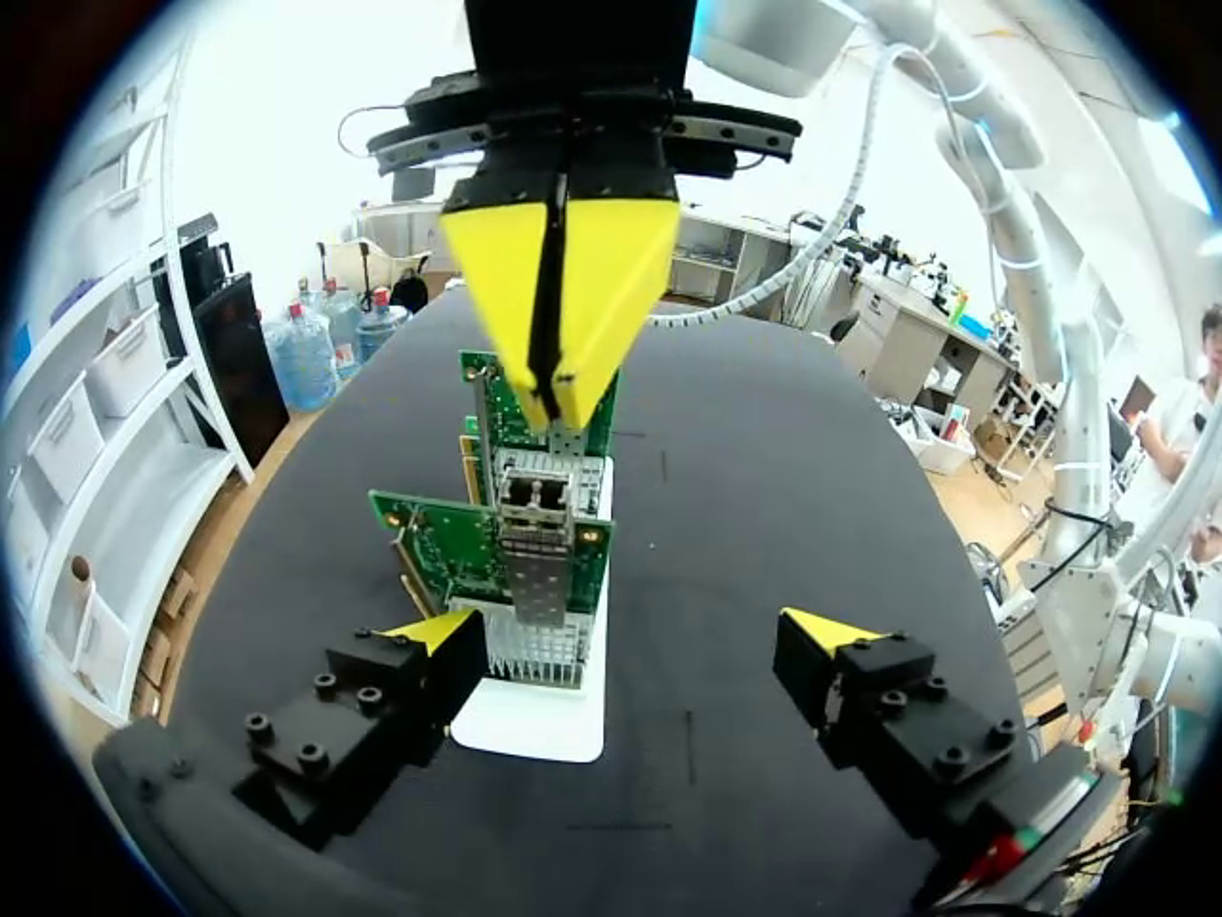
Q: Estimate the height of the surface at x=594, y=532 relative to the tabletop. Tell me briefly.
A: It's 144 millimetres up.
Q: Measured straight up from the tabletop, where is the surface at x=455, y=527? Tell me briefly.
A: It's 141 millimetres up.
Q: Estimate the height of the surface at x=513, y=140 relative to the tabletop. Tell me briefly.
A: Its height is 233 millimetres.
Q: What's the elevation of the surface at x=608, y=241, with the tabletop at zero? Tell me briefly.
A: Its height is 204 millimetres.
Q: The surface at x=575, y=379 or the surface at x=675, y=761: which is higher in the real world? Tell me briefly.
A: The surface at x=575, y=379 is higher.
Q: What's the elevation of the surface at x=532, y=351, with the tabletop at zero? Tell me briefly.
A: It's 179 millimetres up.
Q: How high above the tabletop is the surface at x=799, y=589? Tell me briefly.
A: It's 0 millimetres up.
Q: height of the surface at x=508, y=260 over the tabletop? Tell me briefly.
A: Its height is 197 millimetres.
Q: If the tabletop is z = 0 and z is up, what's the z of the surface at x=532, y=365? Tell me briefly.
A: Its height is 177 millimetres.
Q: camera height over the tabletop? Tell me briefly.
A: It's 226 millimetres up.
